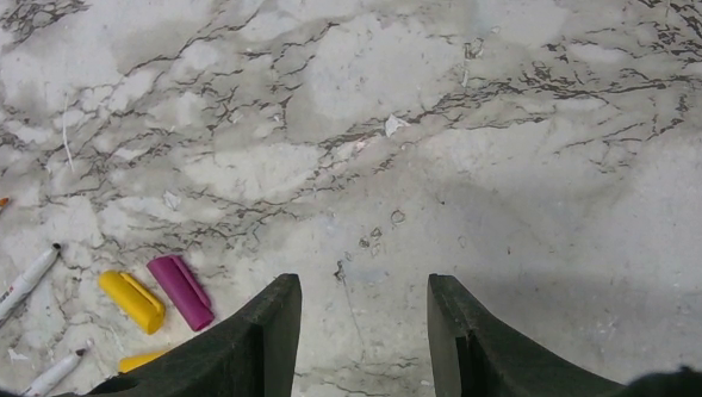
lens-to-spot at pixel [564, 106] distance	18.3 centimetres
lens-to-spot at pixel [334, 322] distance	22.5 centimetres
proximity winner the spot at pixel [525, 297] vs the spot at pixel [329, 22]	The spot at pixel [525, 297]
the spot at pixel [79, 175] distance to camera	29.3 centimetres
